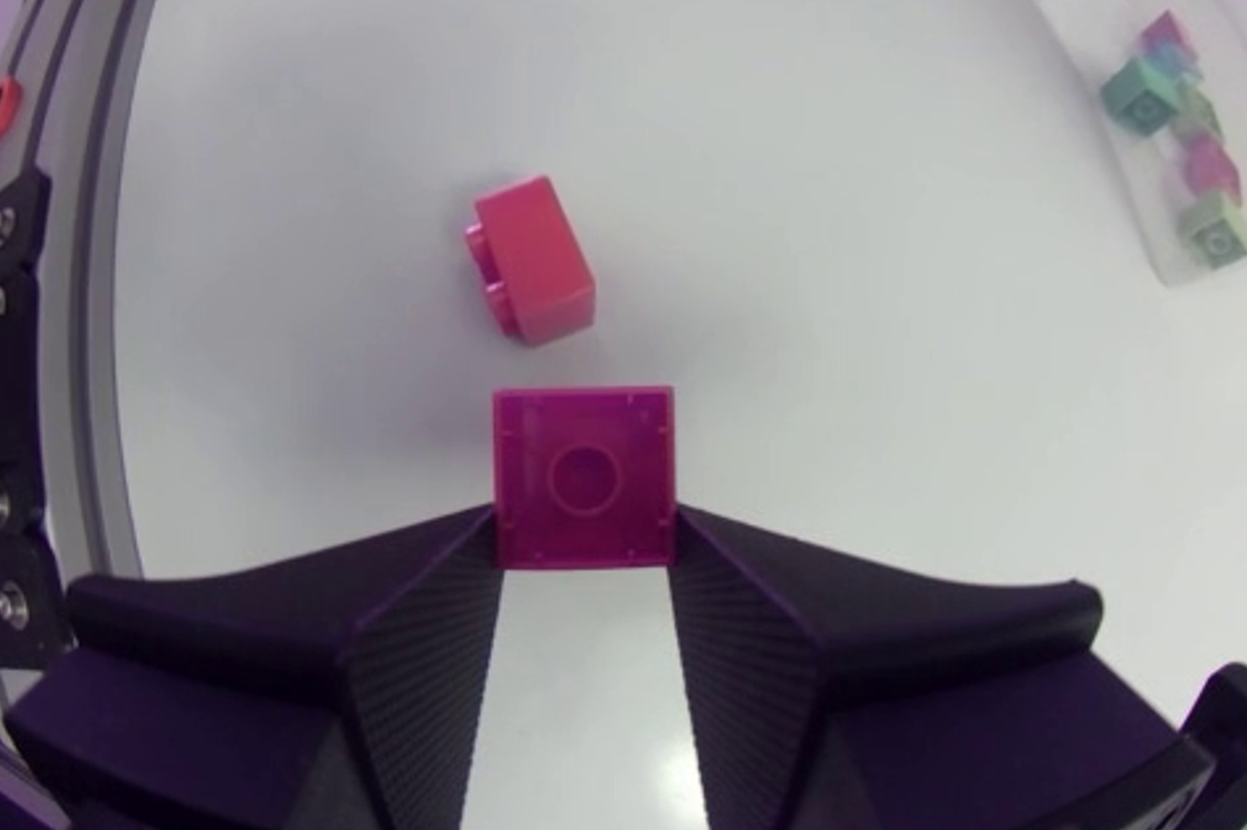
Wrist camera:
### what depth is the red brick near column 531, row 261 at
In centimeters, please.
13.4 cm.

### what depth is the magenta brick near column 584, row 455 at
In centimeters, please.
10.3 cm.

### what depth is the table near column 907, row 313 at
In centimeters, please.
16.5 cm.

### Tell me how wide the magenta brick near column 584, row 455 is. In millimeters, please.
roughly 31 mm

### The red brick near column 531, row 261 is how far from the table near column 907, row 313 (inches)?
Just about 4.5 in.

